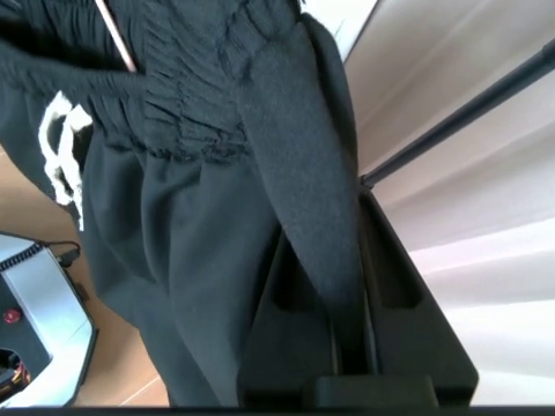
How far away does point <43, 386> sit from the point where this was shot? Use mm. The camera is 817 mm from point <43, 386>.
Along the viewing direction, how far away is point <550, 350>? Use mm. 678 mm or so.
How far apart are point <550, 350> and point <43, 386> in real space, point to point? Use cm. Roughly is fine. Approximately 104 cm.
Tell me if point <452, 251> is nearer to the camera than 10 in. No.
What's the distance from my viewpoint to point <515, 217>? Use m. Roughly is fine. The camera is 0.59 m from point <515, 217>.
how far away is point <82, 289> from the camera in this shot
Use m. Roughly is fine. About 1.09 m.
